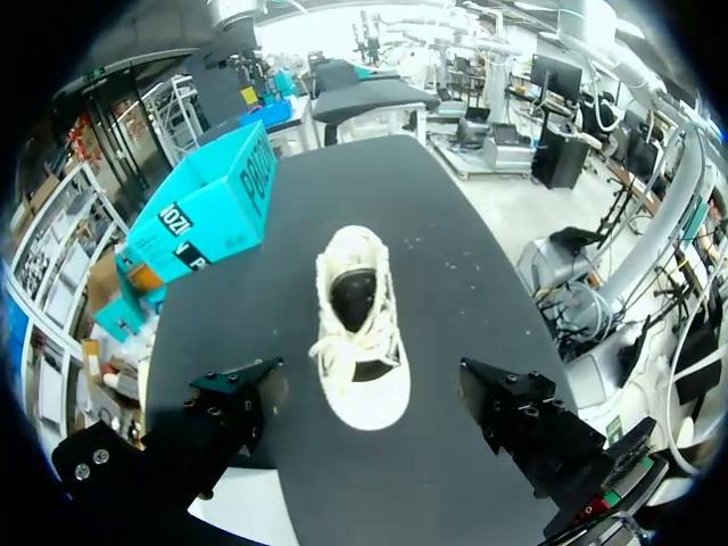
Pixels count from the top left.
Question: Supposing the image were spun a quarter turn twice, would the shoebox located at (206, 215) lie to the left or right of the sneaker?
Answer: Right

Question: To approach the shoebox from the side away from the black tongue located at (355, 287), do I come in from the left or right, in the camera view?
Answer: Left

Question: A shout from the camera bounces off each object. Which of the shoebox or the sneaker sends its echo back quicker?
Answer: The sneaker

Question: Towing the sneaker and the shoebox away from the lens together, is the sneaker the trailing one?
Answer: Yes

